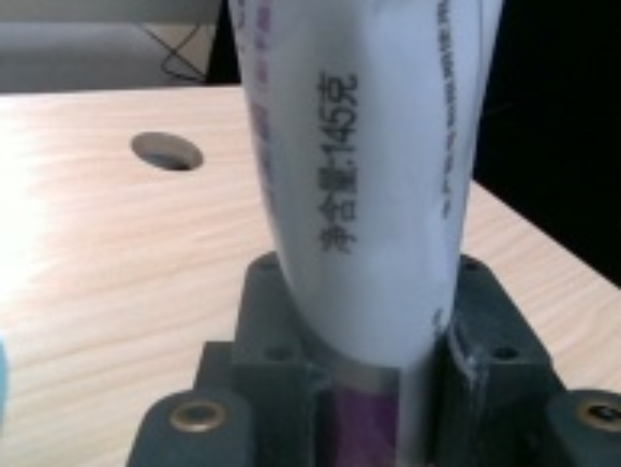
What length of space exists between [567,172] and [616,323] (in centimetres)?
70.7

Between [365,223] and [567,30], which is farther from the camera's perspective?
[567,30]

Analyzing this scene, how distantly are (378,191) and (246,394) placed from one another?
0.027 metres

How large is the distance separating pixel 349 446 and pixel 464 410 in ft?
0.050

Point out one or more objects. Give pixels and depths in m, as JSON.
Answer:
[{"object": "tube", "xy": [371, 117], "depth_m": 0.069}]

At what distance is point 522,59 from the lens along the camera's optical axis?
1157 mm

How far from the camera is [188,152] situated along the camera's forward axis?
483 millimetres

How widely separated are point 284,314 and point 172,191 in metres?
0.358

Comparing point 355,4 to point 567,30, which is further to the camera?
point 567,30

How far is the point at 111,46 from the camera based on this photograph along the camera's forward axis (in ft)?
6.437

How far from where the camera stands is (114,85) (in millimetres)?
1809

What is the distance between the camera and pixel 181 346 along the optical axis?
330mm

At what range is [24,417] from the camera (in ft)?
0.887

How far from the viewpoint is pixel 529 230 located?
0.558m

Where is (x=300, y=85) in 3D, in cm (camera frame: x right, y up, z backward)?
(-0.1, 1.4, -6.9)

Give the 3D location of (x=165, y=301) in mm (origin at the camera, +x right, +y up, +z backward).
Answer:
(-73, -34, -351)

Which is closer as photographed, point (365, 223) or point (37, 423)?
point (365, 223)

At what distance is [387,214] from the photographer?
0.074 metres
